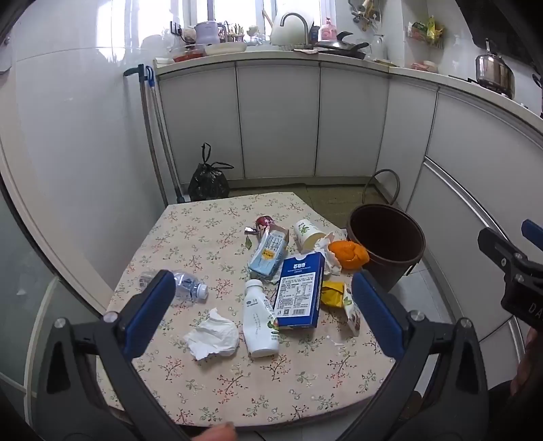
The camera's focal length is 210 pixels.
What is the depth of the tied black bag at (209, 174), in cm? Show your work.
True size ≈ 16.8 cm
Edge pixels: (195, 170), (227, 181)
Size in pixels = √((227 − 195)² + (181 − 170)²) = 34 px
Distance from the camera = focal length × true size / size in pixels = 210 × 16.8 / 34 = 103.8 cm
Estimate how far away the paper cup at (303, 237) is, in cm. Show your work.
True size ≈ 6.1 cm
Edge pixels: (297, 244), (314, 225)
Size in pixels = √((314 − 297)² + (244 − 225)²) = 25 px
Distance from the camera = focal length × true size / size in pixels = 210 × 6.1 / 25 = 51.2 cm
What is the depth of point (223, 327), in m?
0.325
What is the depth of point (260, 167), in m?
1.139
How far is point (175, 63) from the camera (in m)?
0.743
